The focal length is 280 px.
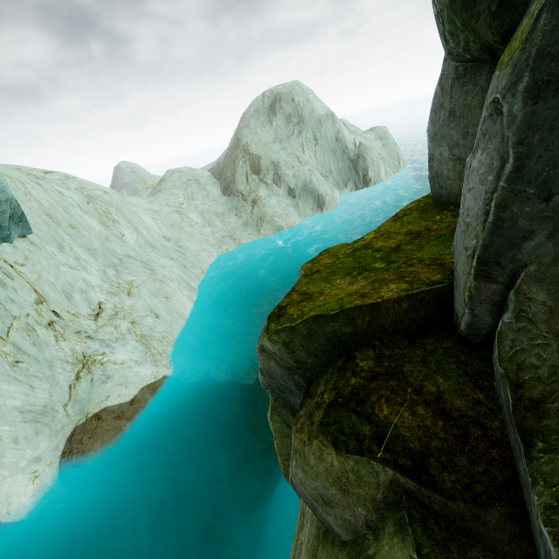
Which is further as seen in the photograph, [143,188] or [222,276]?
[143,188]

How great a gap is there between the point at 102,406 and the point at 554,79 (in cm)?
1496

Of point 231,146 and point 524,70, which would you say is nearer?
point 524,70

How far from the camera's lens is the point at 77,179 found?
1850cm

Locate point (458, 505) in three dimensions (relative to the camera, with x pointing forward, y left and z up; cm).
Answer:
(265, -170, -214)

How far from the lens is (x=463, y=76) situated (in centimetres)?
510

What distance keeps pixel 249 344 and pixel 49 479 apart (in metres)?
12.2

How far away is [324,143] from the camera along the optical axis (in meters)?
34.1

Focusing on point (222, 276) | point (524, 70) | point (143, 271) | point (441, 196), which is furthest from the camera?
point (222, 276)

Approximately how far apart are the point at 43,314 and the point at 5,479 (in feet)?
19.7

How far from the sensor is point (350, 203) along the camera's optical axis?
35500 mm

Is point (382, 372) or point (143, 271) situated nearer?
point (382, 372)

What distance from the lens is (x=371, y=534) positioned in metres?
3.08

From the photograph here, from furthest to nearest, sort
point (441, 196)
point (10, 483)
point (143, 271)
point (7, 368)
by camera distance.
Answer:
point (143, 271)
point (7, 368)
point (10, 483)
point (441, 196)

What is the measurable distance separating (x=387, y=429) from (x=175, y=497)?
11689 millimetres

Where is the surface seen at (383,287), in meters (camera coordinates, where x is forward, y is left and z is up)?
(4.46, -1.67, -0.13)

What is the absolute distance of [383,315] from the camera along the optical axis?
4.23m

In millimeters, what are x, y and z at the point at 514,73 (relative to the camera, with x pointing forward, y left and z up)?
(2363, -1990, 1739)

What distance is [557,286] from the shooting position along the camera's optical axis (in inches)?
98.3

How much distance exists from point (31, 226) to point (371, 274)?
16.1 m

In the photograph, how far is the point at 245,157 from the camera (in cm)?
3133

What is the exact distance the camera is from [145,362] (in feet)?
45.0

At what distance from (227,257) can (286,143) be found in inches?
625
